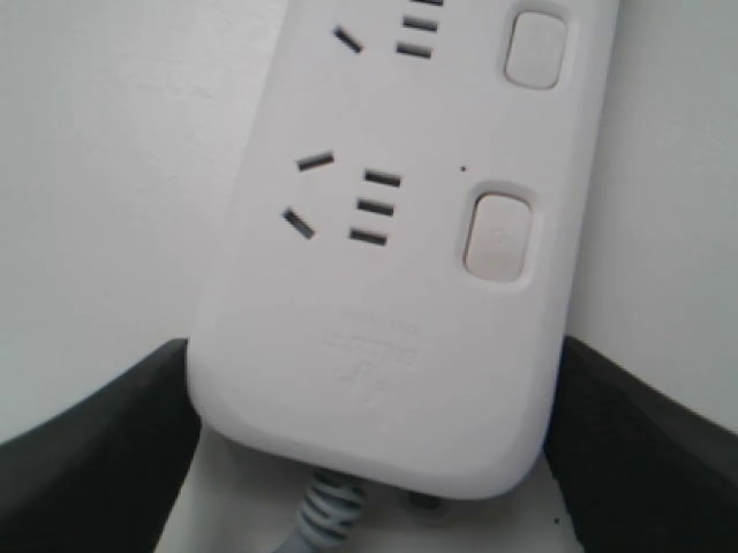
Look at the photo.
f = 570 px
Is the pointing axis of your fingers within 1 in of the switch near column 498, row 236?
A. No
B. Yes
A.
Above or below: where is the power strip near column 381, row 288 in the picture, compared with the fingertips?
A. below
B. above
B.
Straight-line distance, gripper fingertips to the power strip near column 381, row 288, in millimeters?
27 mm
